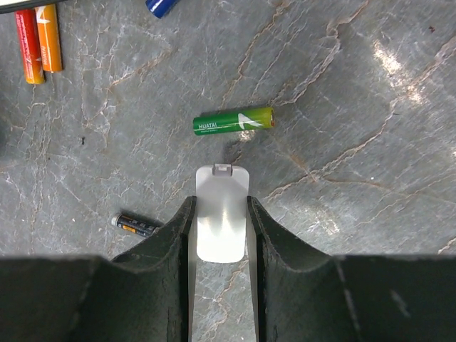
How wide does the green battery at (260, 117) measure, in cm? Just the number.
1.0
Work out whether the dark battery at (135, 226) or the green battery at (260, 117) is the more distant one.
dark battery
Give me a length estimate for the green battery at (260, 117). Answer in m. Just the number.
0.042
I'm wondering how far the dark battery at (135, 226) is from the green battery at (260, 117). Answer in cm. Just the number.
11.6
